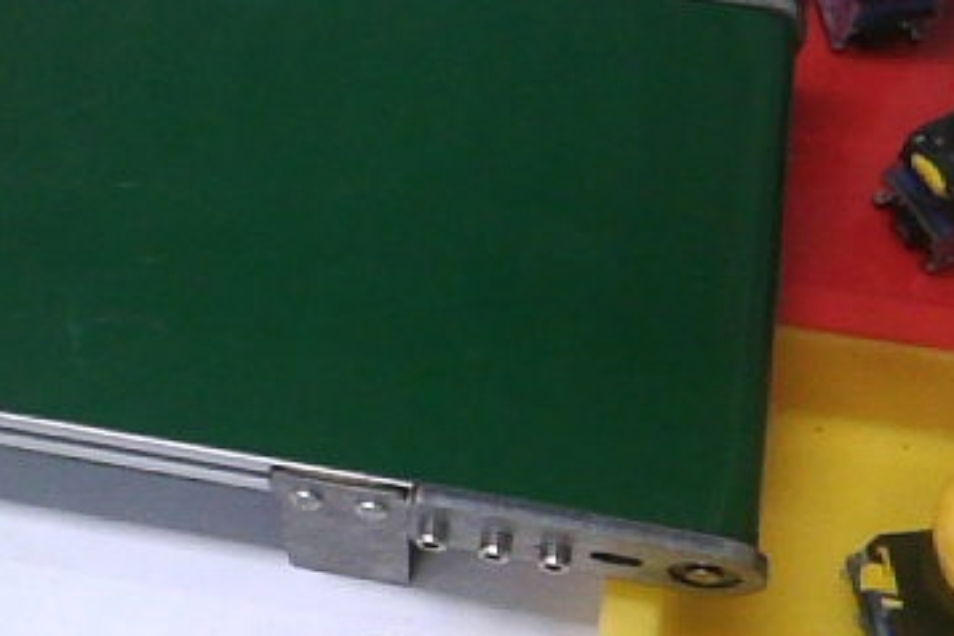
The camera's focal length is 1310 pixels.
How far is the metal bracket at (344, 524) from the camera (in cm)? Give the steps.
Actual span ≈ 3.3 cm
Edges: (278, 515), (407, 533)
Span in the image = sqrt((407 - 278)^2 + (533 - 515)^2) = 130 px
Distance = focal length * actual span / span in the image = 1310 * 3.3 / 130 = 33.3 cm
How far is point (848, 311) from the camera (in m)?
0.35
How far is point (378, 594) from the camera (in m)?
0.36
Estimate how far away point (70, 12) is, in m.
0.36
